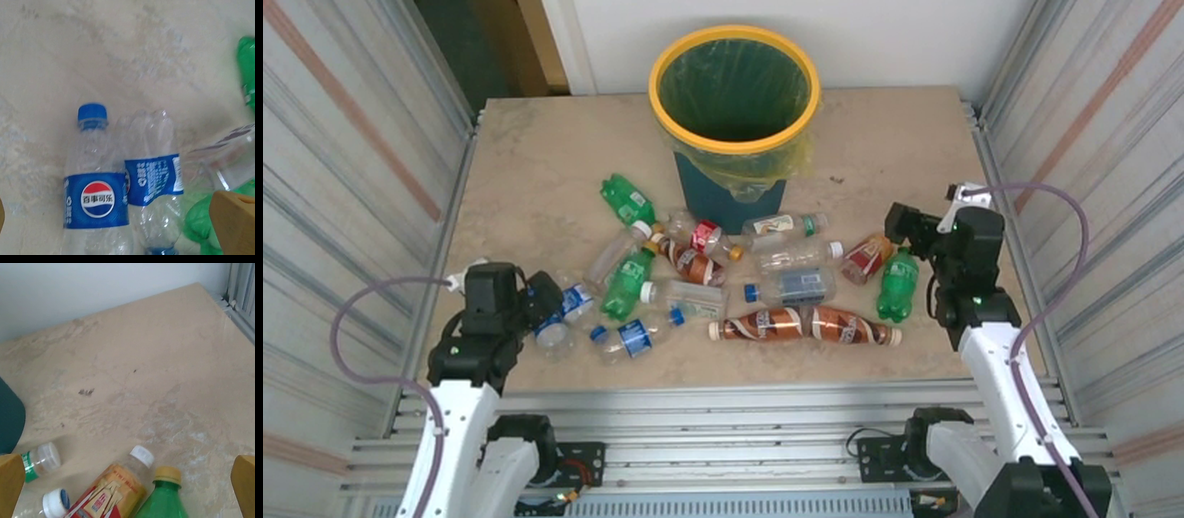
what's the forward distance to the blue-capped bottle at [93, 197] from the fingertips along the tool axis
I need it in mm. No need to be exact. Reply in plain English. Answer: The approach depth from the fingertips to the blue-capped bottle at [93, 197] is about 53 millimeters.
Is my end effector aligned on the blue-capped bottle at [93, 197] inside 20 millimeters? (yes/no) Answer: No.
